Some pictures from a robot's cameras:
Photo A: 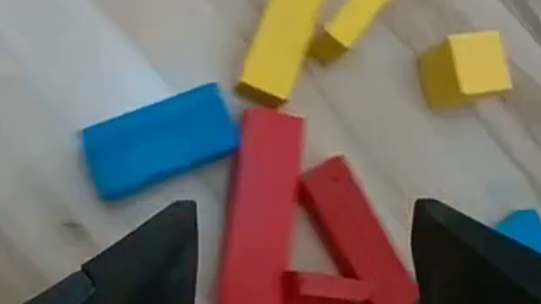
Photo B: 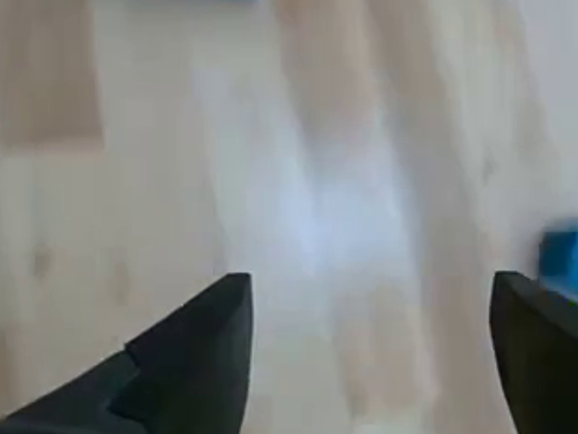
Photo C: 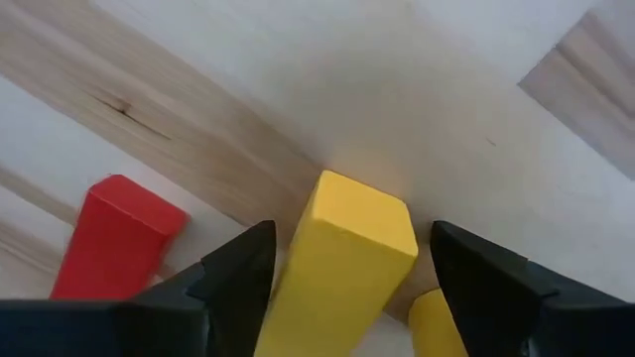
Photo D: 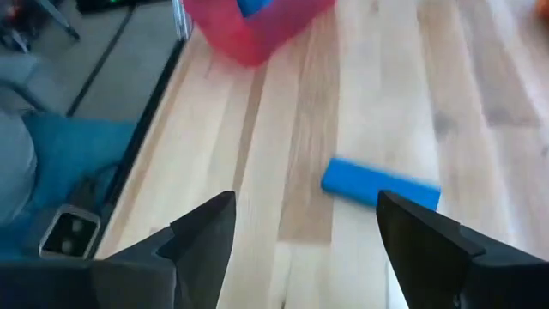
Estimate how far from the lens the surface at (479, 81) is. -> 267 millimetres
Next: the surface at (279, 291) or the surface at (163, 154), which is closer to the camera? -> The surface at (279, 291)
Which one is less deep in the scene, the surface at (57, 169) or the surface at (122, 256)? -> The surface at (122, 256)
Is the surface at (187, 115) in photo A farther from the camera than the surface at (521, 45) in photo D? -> Nope
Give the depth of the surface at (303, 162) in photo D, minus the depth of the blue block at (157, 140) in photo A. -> 50 millimetres
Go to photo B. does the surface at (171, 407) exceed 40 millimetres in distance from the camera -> Yep
